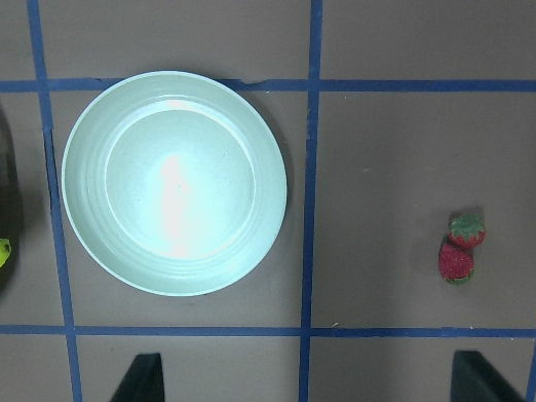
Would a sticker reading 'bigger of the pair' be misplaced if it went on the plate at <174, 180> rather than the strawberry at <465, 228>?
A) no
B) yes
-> A
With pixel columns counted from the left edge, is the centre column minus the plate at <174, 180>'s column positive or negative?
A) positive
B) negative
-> A
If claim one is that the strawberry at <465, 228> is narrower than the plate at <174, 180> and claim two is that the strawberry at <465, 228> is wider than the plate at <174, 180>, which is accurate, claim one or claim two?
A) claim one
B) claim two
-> A
